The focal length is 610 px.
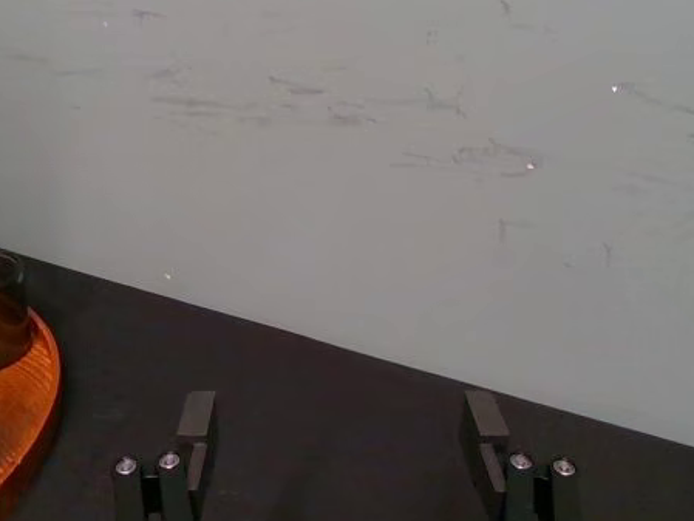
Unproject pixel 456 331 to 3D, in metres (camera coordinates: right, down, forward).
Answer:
(0.075, 0.049, 0.427)

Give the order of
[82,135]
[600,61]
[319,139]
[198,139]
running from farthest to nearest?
[82,135]
[198,139]
[319,139]
[600,61]

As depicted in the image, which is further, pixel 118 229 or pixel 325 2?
pixel 118 229

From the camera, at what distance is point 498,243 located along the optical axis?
395mm

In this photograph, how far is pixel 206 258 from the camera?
18.95 inches

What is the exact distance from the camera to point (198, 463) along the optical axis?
0.157 m

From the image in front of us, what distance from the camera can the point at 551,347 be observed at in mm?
408

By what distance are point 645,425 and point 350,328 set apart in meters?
0.205

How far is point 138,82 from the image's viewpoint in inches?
17.56

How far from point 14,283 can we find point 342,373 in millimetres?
221

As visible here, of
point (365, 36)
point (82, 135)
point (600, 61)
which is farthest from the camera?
point (82, 135)

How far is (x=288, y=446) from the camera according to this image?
0.355 meters

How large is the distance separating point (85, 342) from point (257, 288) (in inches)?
5.12

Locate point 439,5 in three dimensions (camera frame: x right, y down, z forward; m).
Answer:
(0.055, -0.151, 0.355)

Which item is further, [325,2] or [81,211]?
[81,211]

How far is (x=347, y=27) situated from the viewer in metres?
0.378

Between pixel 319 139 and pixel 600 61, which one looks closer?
pixel 600 61

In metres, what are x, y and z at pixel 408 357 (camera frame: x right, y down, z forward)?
(0.044, 0.070, 0.448)

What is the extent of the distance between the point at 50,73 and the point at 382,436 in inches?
14.92

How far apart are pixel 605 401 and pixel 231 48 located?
1.127 ft

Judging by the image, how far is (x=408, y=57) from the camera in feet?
1.219

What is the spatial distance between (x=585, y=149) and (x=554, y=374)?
15.2 cm

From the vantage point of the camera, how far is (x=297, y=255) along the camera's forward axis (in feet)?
1.477
